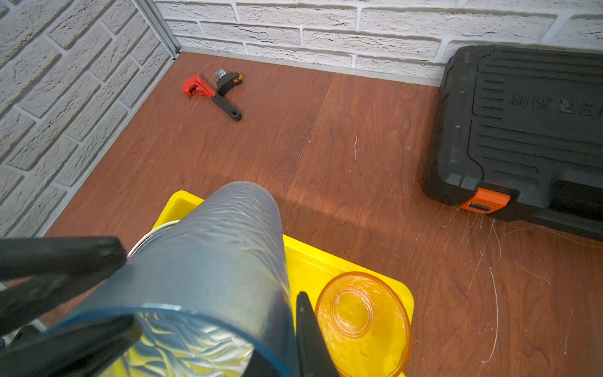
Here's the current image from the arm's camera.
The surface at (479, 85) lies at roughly 34 cm from the camera.
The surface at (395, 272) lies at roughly 33 cm from the camera.
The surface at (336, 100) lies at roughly 49 cm from the camera.
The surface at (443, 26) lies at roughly 40 cm from the camera.
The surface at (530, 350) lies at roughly 27 cm from the camera.
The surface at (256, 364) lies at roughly 6 cm from the camera.
